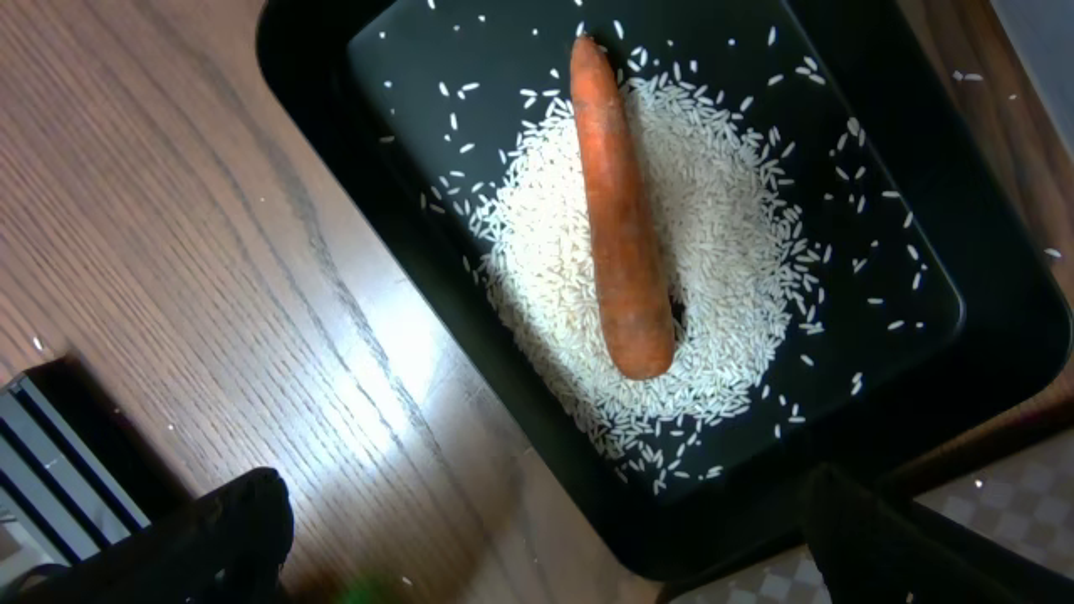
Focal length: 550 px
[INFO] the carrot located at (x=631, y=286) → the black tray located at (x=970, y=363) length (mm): 144
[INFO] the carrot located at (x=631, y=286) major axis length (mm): 126
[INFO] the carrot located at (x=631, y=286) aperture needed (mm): 23
